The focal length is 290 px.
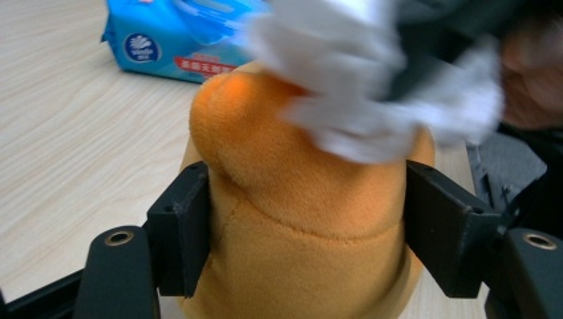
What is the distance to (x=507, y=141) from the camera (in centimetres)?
150.1

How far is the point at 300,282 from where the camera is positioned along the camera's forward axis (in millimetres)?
73

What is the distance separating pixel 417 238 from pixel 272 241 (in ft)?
0.146

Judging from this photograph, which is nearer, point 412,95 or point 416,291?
point 412,95

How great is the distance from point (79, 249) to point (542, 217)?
449 mm

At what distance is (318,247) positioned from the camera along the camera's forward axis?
0.070m

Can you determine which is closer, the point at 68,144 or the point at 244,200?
the point at 244,200

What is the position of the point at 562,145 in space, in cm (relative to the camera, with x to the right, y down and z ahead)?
(25.6, -1.3, 26.1)

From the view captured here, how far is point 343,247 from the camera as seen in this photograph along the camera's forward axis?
0.071 metres

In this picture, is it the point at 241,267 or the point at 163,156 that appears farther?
the point at 163,156

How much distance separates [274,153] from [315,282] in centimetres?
3.4

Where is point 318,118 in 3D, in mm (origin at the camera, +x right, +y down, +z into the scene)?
(9, -10, 69)

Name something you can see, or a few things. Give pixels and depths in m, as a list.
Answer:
- orange plush (299, 225): 0.069 m

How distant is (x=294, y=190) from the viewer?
0.224 feet

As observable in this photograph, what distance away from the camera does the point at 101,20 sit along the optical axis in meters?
0.373

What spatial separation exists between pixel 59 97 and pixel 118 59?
6.5 cm

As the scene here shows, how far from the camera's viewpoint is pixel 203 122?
0.071 metres

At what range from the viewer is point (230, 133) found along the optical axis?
6.9 cm
